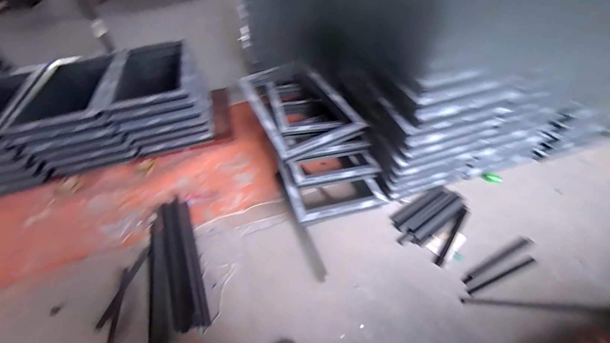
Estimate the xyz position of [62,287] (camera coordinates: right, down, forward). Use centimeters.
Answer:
(-139.3, 66.6, 151.2)

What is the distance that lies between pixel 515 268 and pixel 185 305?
1770 millimetres

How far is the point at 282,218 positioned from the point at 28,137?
5.536 feet

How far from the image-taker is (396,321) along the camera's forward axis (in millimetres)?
1260

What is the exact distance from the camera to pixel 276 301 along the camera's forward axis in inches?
54.29

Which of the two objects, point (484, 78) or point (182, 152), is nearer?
point (484, 78)

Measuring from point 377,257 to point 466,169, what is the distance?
0.864m

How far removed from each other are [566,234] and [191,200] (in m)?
2.623

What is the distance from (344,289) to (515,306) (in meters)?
0.842

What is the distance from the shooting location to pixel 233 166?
2.022 m

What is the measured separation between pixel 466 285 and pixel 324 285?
2.442 ft

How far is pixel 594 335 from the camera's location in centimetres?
120.2

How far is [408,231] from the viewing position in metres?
1.561

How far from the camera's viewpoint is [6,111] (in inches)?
72.57

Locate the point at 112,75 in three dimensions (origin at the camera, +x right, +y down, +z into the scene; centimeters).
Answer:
(-139.1, -69.2, 190.0)

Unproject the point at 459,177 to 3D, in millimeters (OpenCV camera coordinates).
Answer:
(1057, 42, 1803)

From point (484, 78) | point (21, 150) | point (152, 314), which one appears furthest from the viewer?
point (21, 150)

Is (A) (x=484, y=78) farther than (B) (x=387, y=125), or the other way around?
(B) (x=387, y=125)

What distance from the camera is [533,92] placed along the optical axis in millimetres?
1286

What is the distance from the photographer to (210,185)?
1923mm

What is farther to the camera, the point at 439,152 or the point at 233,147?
the point at 233,147

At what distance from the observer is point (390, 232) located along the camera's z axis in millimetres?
1569

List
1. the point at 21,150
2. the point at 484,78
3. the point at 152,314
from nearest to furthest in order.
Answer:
the point at 484,78 → the point at 152,314 → the point at 21,150
